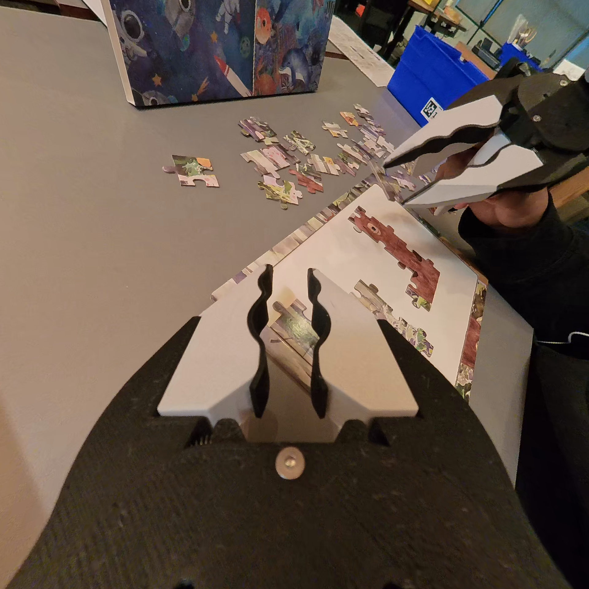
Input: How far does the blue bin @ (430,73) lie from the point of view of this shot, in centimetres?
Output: 49 cm
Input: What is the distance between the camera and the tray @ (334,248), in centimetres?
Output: 24 cm
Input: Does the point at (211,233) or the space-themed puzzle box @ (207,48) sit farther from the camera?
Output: The space-themed puzzle box @ (207,48)
